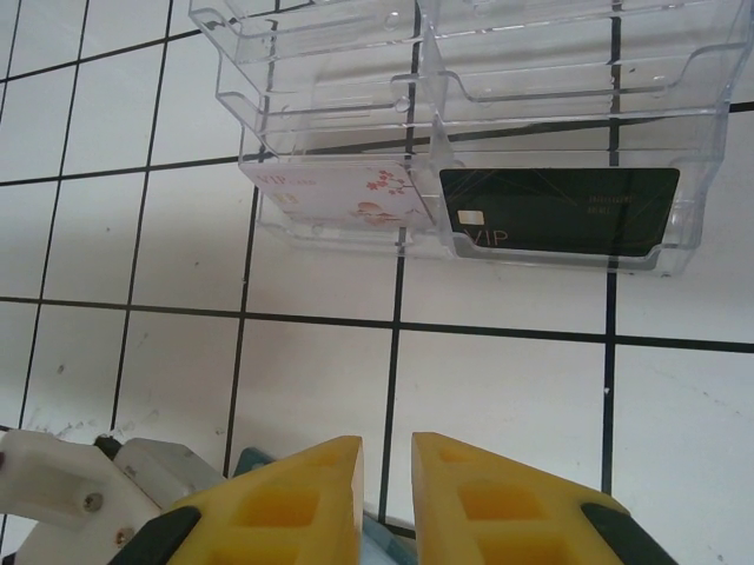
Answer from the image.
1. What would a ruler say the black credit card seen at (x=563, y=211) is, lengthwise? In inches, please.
About 3.3 inches.
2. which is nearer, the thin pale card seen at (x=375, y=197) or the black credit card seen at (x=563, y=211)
The black credit card.
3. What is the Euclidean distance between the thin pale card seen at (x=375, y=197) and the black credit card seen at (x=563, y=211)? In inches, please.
About 3.3 inches.
